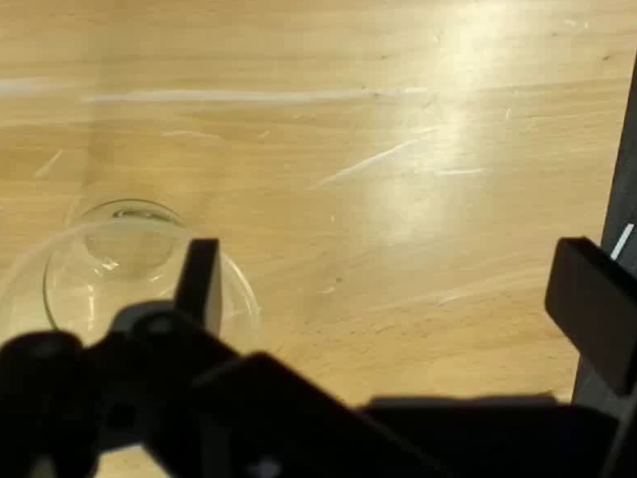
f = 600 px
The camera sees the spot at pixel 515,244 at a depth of 37.5 centimetres.
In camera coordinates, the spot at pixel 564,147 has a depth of 35.9 centimetres.
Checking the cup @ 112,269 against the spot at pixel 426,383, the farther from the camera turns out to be the spot at pixel 426,383.
